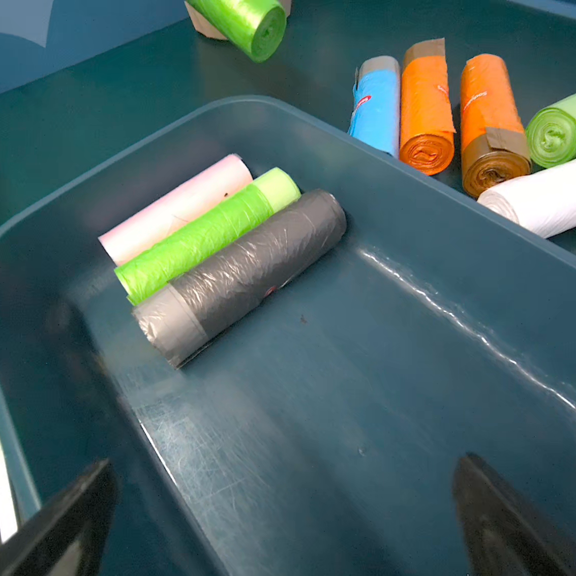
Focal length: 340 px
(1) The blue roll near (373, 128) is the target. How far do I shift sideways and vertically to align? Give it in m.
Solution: 0.086 meters right and 0.072 meters up.
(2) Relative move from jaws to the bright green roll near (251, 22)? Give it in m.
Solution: 0.022 meters left, 0.145 meters up and 0.274 meters forward.
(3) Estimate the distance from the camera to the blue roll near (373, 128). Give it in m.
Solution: 0.305 meters.
